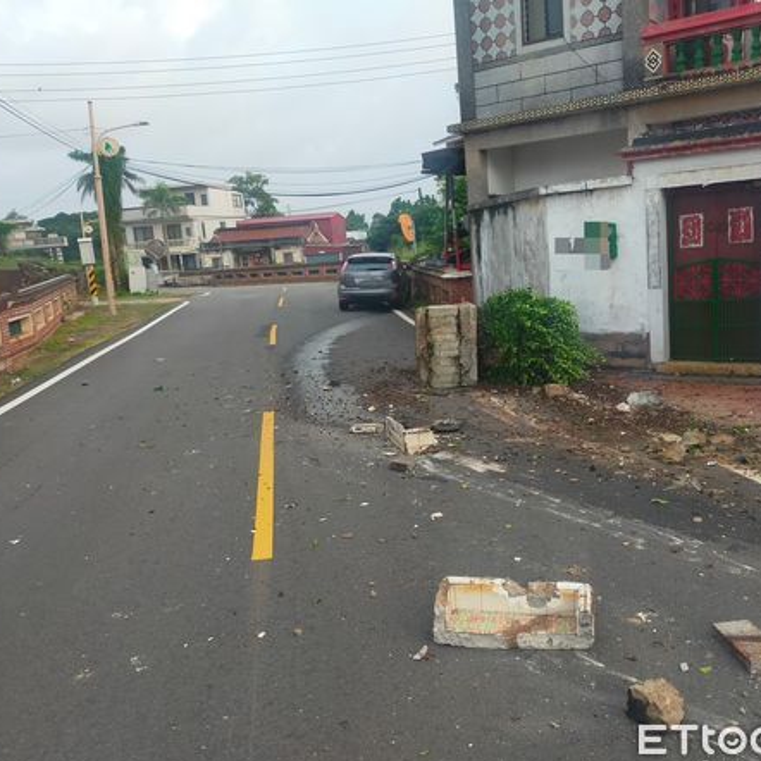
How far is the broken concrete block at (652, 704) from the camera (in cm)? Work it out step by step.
Opposite edges: (626, 701), (684, 701)
True size ≈ 23.5 cm
Size in pixels = 684 - 626 = 58 px
Focal length ≈ 850 px
Depth = focal length × true size / size in pixels = 850 × 23.5 / 58 = 344.4 cm
